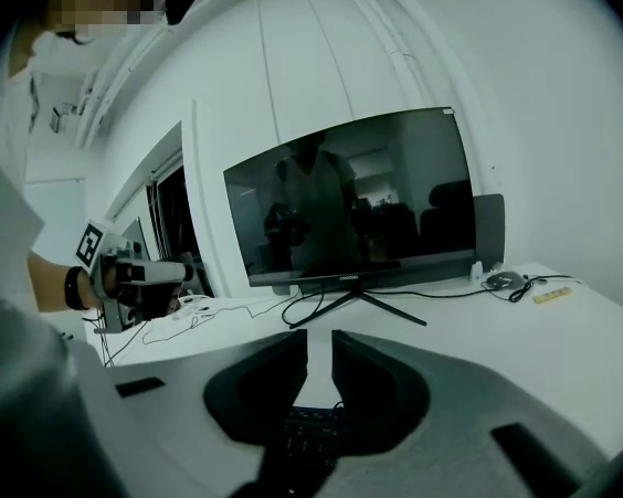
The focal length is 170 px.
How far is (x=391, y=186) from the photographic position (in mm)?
324

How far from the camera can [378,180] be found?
33.1cm

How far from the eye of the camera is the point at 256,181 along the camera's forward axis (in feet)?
1.393

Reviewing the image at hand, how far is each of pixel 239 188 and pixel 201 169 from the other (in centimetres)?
52.8

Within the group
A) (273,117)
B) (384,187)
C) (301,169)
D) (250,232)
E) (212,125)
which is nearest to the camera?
(384,187)

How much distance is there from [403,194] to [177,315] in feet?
3.116

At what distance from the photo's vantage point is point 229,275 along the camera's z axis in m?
0.819

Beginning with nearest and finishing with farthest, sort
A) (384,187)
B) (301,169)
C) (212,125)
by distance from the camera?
(384,187) → (301,169) → (212,125)

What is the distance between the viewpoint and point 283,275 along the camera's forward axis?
0.464 metres

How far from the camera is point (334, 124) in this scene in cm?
54.5

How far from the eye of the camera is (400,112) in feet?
0.915

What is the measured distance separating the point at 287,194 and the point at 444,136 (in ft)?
1.282

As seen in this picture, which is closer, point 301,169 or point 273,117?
point 301,169

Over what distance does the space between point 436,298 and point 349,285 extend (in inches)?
10.23

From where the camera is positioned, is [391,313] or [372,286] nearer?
[391,313]

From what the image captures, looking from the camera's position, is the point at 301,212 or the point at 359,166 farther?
the point at 301,212

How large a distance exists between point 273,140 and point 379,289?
2.307 feet

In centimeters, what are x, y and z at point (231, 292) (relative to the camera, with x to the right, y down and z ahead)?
(-43.3, 23.2, 84.0)

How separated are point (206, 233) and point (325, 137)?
0.752 m

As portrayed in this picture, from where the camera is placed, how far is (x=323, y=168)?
1.192ft

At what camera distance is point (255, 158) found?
41.2cm

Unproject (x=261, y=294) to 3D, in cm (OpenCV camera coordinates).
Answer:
(-24.6, 22.0, 78.1)

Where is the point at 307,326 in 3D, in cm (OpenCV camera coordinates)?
(-1.1, 20.8, 42.4)
